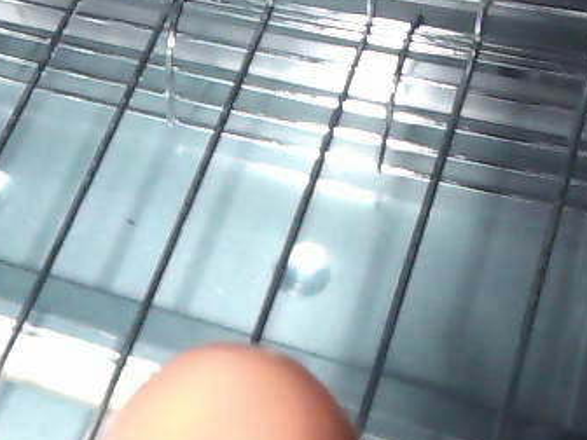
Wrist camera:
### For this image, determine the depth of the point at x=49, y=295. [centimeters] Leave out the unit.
20.6

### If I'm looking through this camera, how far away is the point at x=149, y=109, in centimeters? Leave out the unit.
24.9

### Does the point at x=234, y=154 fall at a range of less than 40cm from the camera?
Yes.

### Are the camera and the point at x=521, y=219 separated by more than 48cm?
No.

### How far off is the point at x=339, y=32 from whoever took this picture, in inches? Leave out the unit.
9.7

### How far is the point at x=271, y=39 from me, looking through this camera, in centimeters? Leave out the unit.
25.0

